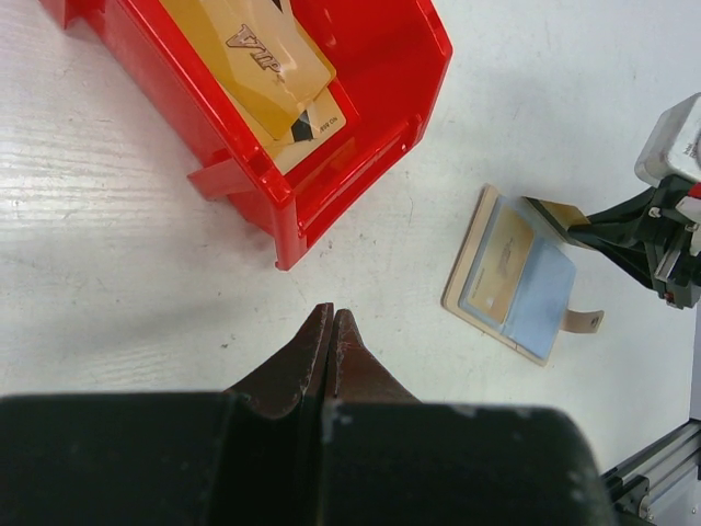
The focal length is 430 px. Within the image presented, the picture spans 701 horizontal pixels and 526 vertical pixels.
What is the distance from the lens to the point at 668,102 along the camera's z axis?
51.9 centimetres

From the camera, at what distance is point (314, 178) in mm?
230

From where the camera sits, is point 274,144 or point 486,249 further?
point 486,249

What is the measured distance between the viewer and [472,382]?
34.7 centimetres

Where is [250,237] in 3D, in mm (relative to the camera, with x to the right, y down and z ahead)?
(-53, -17, 235)

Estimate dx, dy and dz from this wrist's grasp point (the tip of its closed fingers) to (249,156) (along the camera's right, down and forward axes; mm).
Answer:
(-30, -56, 1)

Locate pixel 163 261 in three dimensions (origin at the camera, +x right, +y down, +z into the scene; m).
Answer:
(-0.091, -0.003, 0.211)

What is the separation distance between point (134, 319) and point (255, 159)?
0.108 m

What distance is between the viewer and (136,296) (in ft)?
0.671

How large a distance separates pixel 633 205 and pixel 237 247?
0.265 meters

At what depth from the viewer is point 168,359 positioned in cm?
21.5

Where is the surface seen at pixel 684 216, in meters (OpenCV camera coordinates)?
(0.184, -0.028, 0.233)

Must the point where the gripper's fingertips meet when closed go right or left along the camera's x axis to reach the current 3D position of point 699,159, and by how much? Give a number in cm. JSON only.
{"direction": "right", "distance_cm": 16.2}

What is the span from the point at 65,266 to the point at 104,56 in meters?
0.096

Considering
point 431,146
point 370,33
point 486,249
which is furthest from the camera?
point 486,249

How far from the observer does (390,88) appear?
0.233 m

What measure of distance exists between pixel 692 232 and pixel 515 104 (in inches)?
6.83

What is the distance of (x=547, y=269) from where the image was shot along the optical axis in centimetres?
38.6

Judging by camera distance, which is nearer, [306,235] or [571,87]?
[306,235]

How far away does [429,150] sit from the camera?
304 millimetres

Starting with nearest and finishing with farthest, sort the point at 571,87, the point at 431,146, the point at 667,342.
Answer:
the point at 431,146 < the point at 571,87 < the point at 667,342

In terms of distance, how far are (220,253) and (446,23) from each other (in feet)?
0.755

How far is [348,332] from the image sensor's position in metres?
0.116

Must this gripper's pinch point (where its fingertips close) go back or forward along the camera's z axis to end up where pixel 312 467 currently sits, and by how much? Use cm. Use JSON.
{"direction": "back", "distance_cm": 9.6}

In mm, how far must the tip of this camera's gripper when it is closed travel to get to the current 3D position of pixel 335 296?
119

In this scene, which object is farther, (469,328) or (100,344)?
(469,328)

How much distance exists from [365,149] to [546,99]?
24.3 cm
